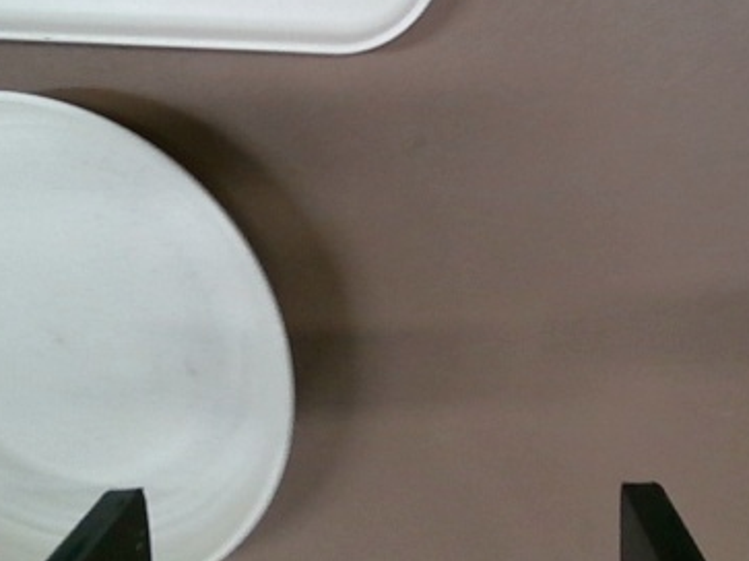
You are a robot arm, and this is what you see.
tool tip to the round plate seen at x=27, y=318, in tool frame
Left 0.145 m, up 0.001 m and forward 0.144 m
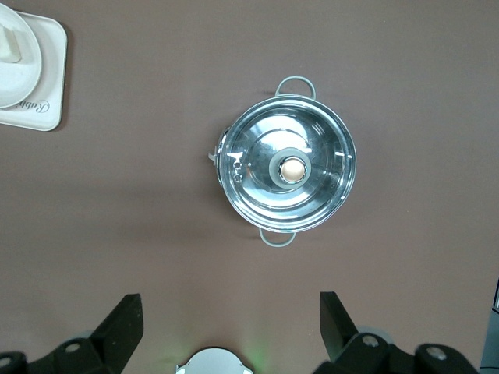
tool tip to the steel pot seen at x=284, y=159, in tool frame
Right 0.067 m, up 0.068 m and forward 0.329 m
